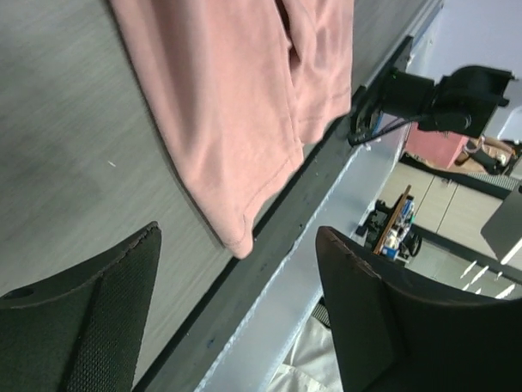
Input: How close are the fingertips to the pink cloth at x=242, y=61, distance-wise?
Options: 0.45 m | 0.04 m | 0.10 m | 0.21 m
Output: 0.10 m
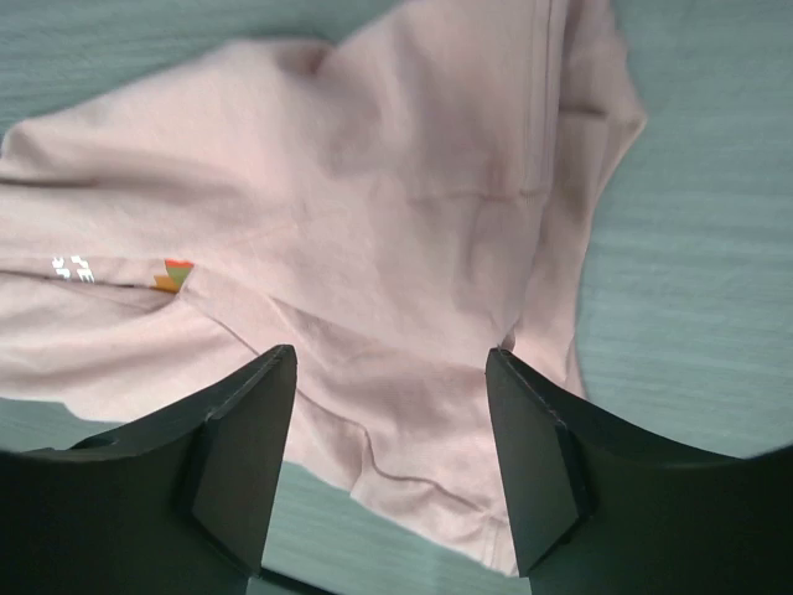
Input: How close are the fingertips to the white garment at x=373, y=201, distance-wise?
Options: 0.06 m | 0.20 m | 0.11 m
Output: 0.06 m
